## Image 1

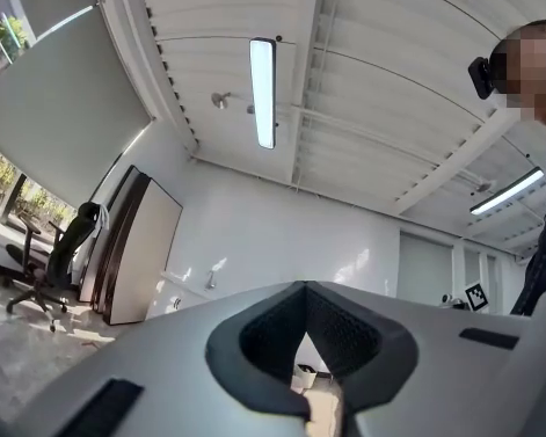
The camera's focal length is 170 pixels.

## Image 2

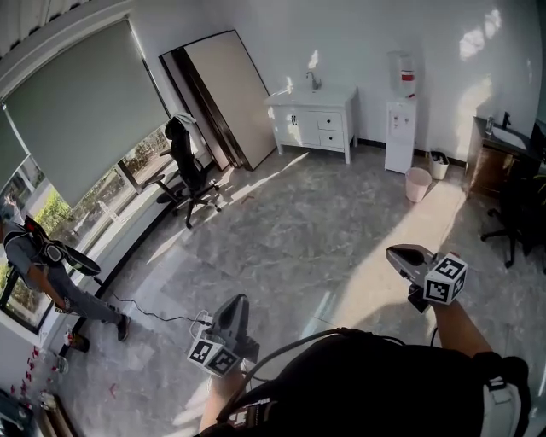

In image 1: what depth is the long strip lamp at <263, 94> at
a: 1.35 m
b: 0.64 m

a

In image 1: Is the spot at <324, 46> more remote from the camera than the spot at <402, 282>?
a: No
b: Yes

a

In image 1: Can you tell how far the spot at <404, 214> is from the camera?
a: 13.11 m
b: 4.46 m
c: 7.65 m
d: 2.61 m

d

